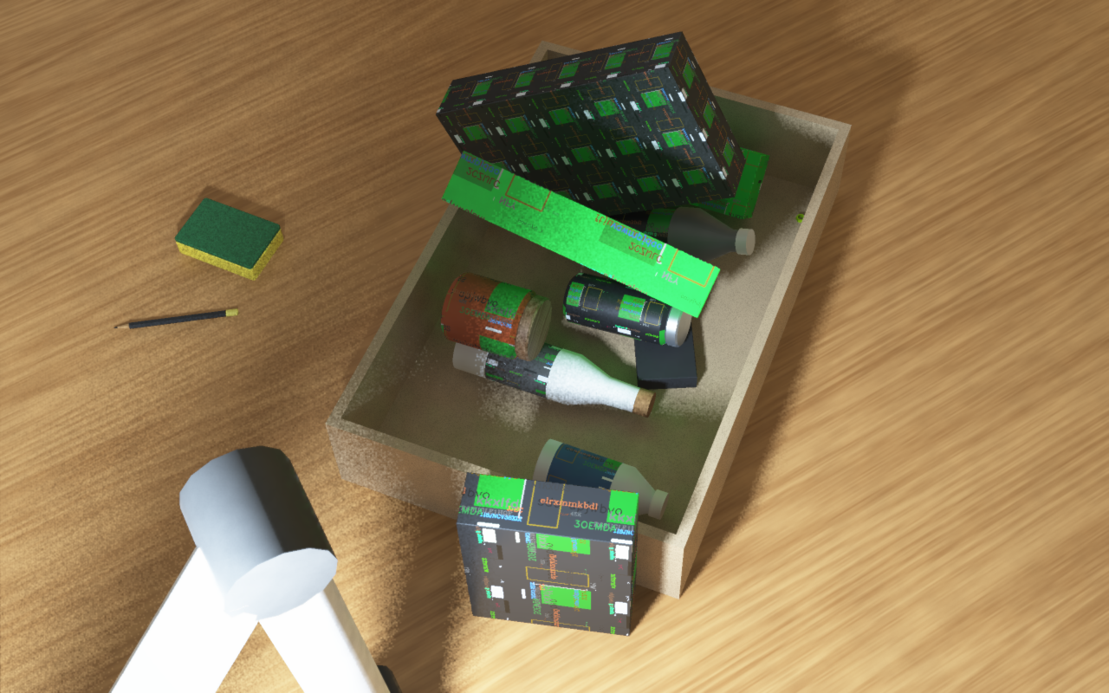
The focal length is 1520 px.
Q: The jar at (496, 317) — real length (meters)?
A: Around 0.12 meters.
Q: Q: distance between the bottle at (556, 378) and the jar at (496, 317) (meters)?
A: Around 0.11 meters.
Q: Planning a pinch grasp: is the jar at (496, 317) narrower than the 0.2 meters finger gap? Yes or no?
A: Yes.
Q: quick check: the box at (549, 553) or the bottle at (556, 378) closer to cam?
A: The box.
